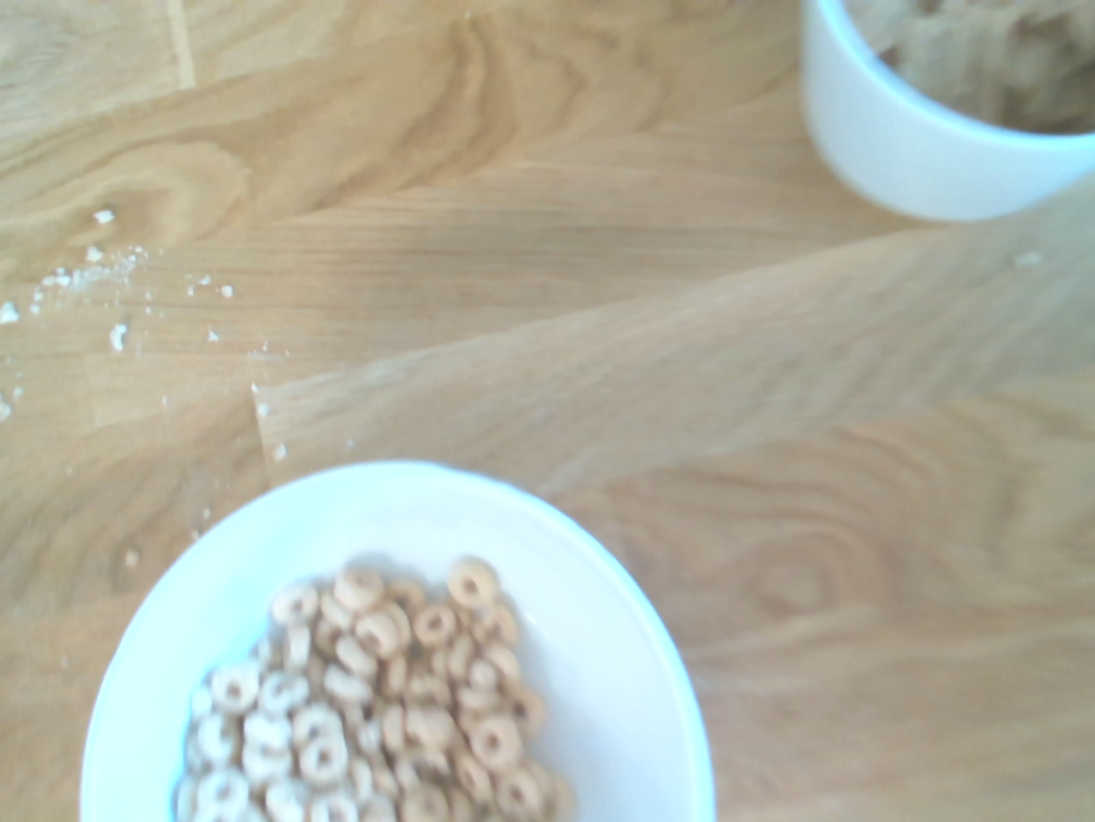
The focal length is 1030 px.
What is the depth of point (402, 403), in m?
0.31
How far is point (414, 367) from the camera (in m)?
0.31
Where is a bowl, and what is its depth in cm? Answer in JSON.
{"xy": [914, 154], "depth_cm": 26.3}
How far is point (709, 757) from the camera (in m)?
0.29
